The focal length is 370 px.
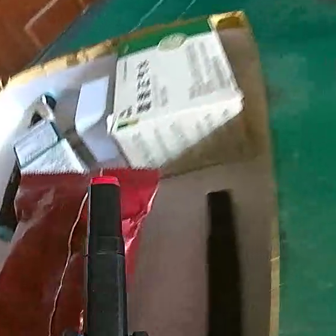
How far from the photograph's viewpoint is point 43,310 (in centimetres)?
14.6

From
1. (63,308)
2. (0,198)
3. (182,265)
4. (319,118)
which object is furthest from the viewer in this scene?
(0,198)

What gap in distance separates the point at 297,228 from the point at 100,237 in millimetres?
99

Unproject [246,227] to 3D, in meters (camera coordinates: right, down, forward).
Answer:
(0.038, 0.027, 0.172)

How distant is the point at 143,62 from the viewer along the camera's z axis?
0.743 feet

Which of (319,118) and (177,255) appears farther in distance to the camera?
(319,118)

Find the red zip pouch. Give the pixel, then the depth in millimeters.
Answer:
(40,251), 163 millimeters

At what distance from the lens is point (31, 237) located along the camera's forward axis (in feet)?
0.557

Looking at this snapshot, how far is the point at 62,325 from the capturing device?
13.9 centimetres

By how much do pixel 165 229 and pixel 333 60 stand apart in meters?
0.177

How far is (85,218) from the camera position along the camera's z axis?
0.164 meters

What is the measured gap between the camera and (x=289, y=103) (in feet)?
0.760

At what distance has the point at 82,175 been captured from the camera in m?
0.189

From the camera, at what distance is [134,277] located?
0.601ft

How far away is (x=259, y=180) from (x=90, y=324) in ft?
0.379

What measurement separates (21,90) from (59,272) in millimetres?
219

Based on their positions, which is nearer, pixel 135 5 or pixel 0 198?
pixel 0 198

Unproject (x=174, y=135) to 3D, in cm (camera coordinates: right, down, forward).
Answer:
(0.4, -1.7, 19.3)
